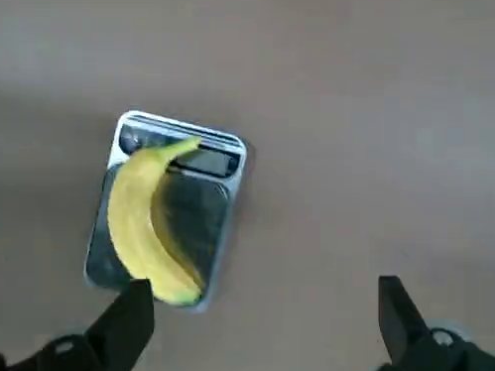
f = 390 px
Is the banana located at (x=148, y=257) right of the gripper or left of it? Left!
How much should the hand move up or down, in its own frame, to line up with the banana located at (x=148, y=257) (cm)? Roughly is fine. Move the gripper 8 cm down.
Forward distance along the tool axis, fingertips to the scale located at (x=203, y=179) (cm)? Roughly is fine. The scale located at (x=203, y=179): 26 cm.
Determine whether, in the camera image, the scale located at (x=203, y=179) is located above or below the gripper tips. In the camera image, the scale located at (x=203, y=179) is above the gripper tips.
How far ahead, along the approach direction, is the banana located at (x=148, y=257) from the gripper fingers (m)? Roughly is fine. 0.22 m in the pointing direction.
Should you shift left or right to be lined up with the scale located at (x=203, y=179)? Pretty sure it's left.
